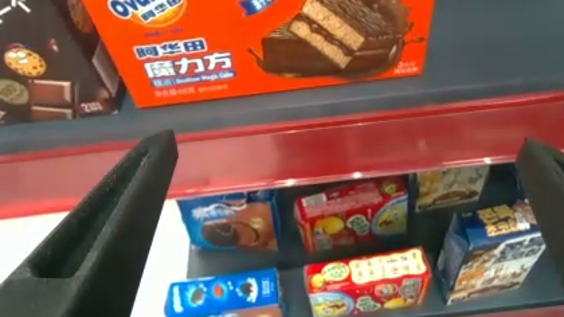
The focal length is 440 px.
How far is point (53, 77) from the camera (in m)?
0.24
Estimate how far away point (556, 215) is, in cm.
10.7
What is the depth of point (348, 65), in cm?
25.7
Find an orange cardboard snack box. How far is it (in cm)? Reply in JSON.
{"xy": [238, 10], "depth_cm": 22.6}
